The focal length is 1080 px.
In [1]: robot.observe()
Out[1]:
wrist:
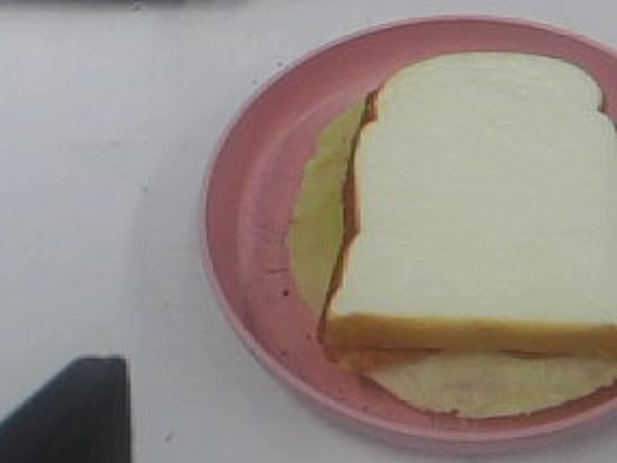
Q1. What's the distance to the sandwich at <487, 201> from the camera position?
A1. The depth is 39.4 cm.

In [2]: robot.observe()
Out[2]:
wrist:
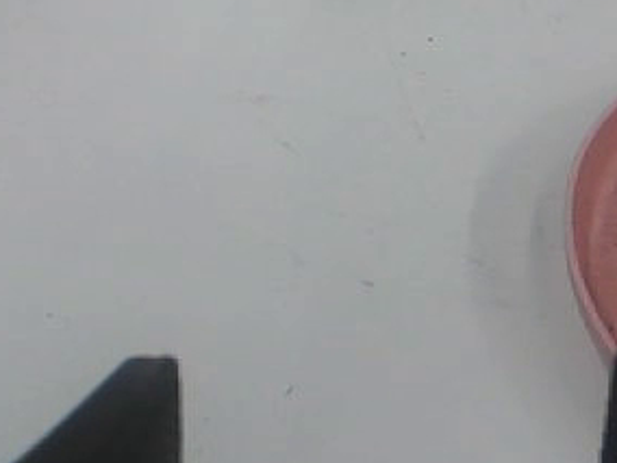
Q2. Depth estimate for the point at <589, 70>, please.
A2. Roughly 49.5 cm from the viewpoint.

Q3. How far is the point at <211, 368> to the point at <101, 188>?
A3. It comes to 10.5 cm.

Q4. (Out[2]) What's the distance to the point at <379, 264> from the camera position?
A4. 43.7 cm.

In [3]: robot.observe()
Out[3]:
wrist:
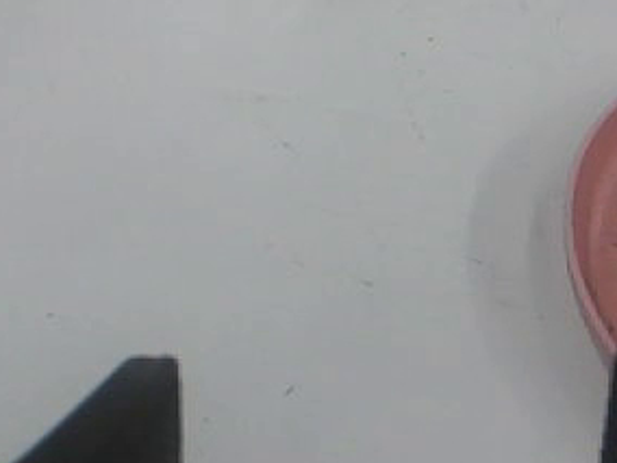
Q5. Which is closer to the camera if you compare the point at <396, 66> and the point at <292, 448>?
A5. The point at <292, 448>.

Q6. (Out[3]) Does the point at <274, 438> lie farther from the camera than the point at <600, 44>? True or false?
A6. False.

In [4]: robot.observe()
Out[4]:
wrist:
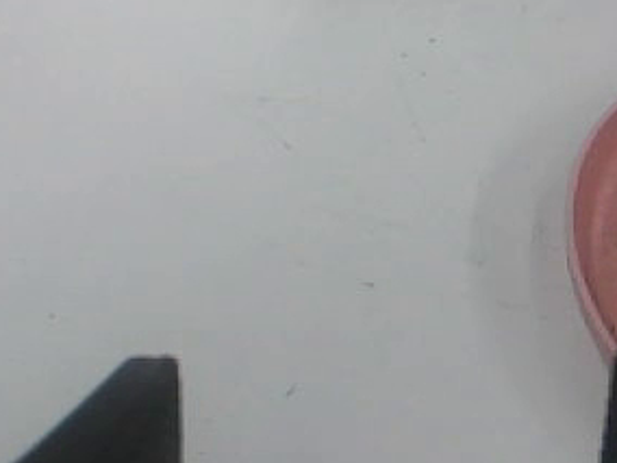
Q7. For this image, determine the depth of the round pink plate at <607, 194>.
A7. I'd estimate 43.7 cm.

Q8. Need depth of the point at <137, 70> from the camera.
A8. Its depth is about 51.6 cm.

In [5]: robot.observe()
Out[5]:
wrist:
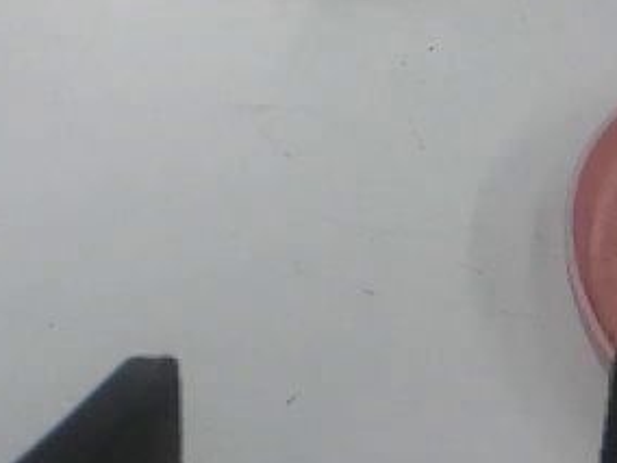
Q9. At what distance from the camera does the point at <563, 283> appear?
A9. 42.8 cm.

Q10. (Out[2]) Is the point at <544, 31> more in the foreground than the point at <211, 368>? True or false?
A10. False.

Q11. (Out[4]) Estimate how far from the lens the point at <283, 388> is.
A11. 40.7 cm or so.

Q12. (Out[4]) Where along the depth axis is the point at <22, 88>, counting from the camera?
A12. 51.4 cm.

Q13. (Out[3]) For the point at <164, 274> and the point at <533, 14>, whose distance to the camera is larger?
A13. The point at <533, 14>, it's more distant.

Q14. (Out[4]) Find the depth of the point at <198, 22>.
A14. The depth is 53.3 cm.

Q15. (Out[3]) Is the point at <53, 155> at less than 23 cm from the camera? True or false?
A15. False.

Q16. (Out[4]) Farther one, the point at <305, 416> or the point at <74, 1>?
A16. The point at <74, 1>, I'd say.

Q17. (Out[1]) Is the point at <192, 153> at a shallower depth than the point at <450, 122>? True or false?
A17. False.

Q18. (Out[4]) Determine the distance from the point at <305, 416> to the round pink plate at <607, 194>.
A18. ~15.2 cm

